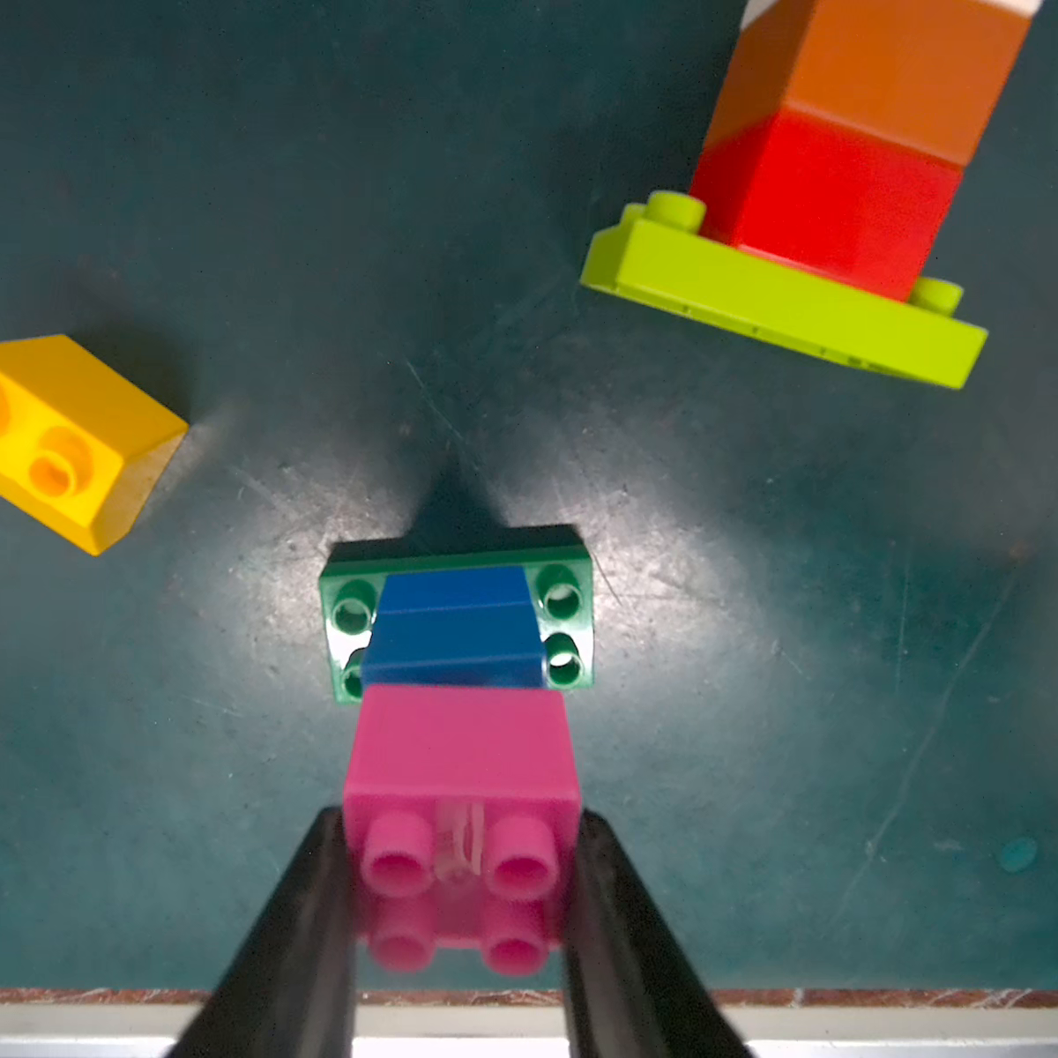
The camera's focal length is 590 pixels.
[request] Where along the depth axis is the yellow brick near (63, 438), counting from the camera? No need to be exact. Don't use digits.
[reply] One hundred six millimetres.
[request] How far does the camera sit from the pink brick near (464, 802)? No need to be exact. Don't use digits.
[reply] Seventy-eight millimetres.
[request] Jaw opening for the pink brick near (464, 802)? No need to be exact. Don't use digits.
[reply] Thirty-one millimetres.
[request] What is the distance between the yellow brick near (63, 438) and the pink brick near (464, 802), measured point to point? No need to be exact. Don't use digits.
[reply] Ninety-one millimetres.
